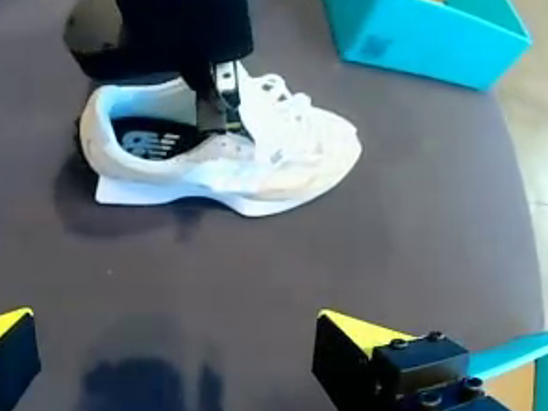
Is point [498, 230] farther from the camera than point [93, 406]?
Yes

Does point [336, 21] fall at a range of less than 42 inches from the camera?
Yes

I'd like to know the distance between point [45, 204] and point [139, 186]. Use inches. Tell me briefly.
Estimated: 4.2 inches.

